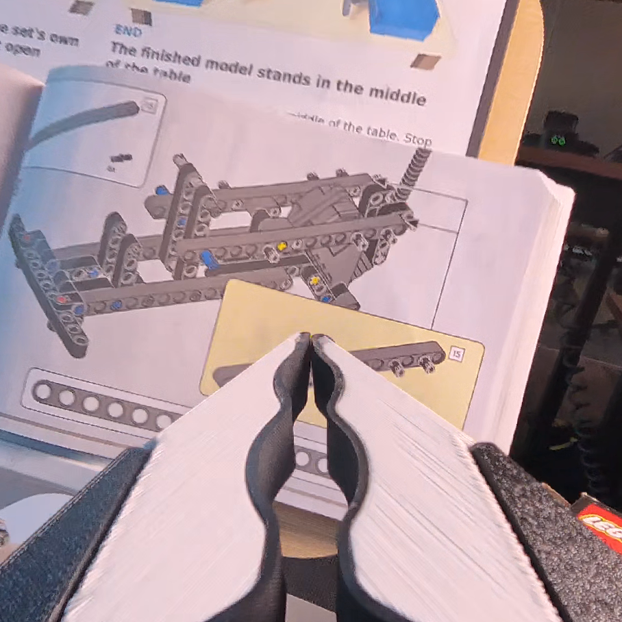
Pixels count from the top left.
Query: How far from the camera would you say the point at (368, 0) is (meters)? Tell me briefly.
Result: Approximately 0.214 m.
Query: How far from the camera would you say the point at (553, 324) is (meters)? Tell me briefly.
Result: Approximately 3.659 m.
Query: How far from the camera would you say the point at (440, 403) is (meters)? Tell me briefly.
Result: Approximately 0.177 m.
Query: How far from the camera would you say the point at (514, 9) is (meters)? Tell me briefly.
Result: Approximately 0.207 m.
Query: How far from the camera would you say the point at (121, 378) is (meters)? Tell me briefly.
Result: Approximately 0.183 m.
